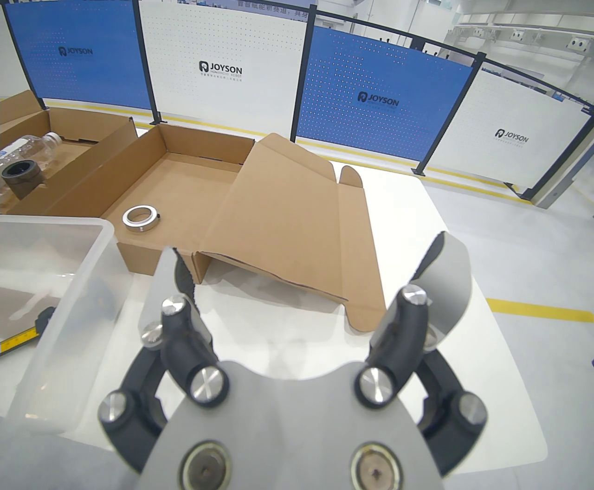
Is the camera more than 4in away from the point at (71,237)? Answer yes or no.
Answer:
yes
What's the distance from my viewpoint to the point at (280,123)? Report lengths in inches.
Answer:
90.7in from the camera.
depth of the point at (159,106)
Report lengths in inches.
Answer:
Estimated at 89.7in.
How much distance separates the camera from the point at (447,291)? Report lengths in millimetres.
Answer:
Its depth is about 82mm.
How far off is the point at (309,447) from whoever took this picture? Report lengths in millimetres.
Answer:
48mm from the camera.
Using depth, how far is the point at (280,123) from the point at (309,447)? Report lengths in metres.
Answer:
~2.574m
